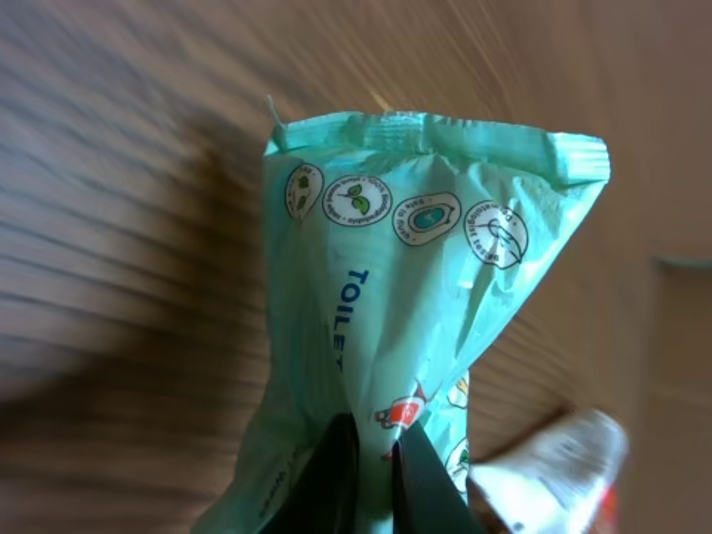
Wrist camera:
[request] Is the surface at x=390, y=153 at a shallower depth than the surface at x=490, y=499?
[reply] Yes.
[request] Estimate how far from the lens the surface at x=476, y=335 is. Answer in m.
[reply] Approximately 0.091 m.
[request] Range to the surface at x=14, y=337, in m?
[reply] Approximately 0.107 m.
[request] Estimate depth: the surface at x=3, y=70. Answer in m.
[reply] Approximately 0.103 m.
[request] Estimate the distance between the camera and the surface at x=92, y=325. Answer in m.
[reply] Approximately 0.119 m.
[request] distance camera the surface at x=25, y=149
Answer in m.
[reply] Approximately 0.107 m.
